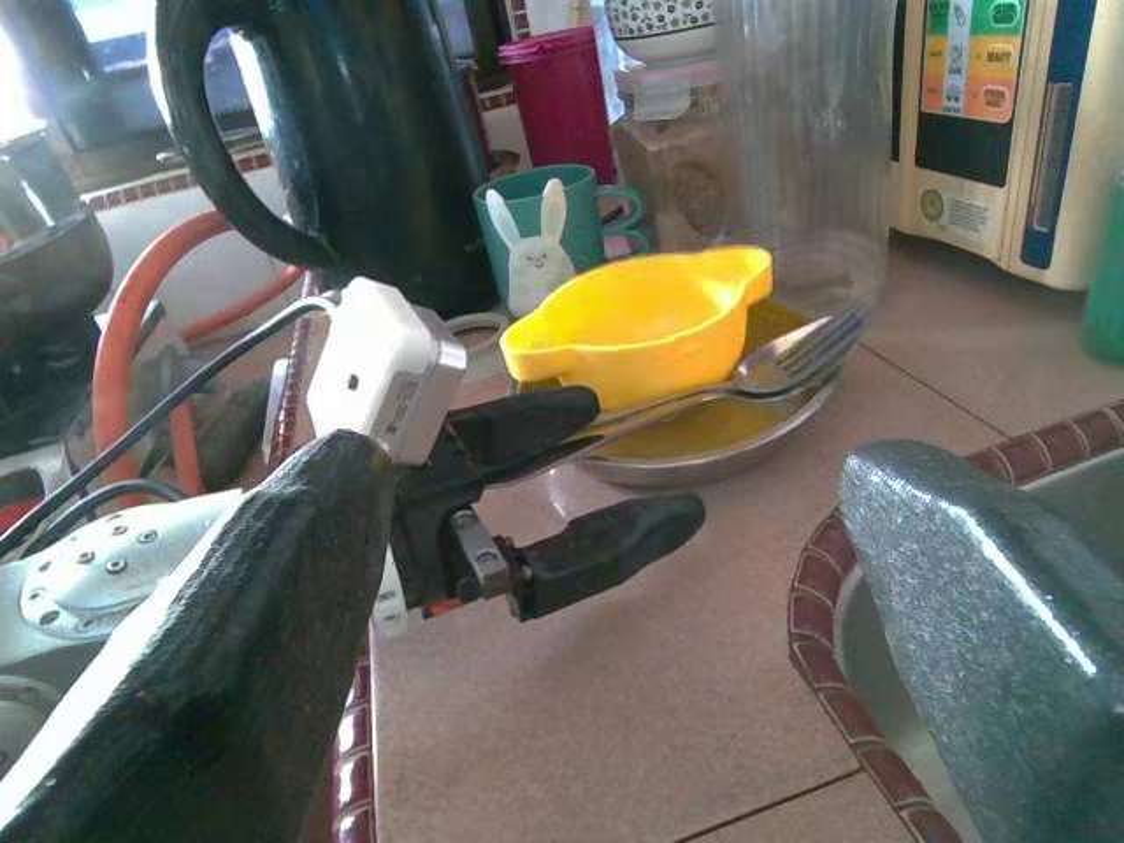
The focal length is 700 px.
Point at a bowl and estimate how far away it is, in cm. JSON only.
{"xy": [626, 311], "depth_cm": 39.3}
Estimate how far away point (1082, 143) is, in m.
0.325
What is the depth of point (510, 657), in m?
0.259
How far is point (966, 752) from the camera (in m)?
0.074
